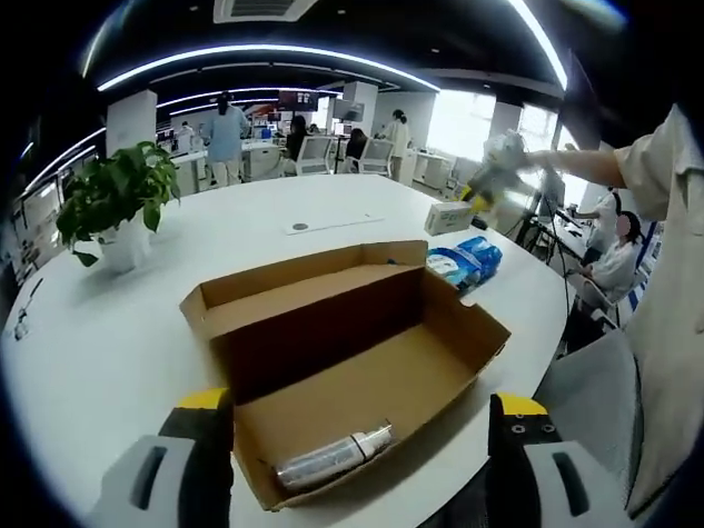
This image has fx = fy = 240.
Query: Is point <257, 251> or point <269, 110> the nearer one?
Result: point <257, 251>
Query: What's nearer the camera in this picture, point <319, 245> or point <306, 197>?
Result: point <319, 245>
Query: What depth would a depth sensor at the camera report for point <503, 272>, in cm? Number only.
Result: 51.8
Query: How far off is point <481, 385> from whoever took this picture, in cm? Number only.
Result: 25.1
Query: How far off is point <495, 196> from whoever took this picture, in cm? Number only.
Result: 39.4
